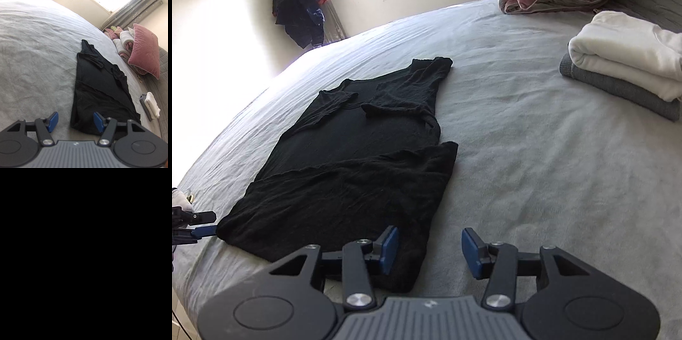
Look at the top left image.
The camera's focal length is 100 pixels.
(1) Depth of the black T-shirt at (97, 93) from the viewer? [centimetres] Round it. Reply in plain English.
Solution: From where the picture was taken, the black T-shirt at (97, 93) is about 27 centimetres away.
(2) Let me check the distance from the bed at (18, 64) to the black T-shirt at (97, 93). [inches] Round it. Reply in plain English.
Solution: The black T-shirt at (97, 93) lies at a distance from the bed at (18, 64) of about 8 inches.
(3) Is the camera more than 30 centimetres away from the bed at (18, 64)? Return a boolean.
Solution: False
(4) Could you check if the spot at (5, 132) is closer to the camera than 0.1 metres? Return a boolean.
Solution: True
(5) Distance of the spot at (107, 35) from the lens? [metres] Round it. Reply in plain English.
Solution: The distance between the lens and the spot at (107, 35) is 1.86 metres.
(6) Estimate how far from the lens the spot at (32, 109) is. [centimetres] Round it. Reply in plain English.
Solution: The z-distance from the camera to the spot at (32, 109) is 13 centimetres.
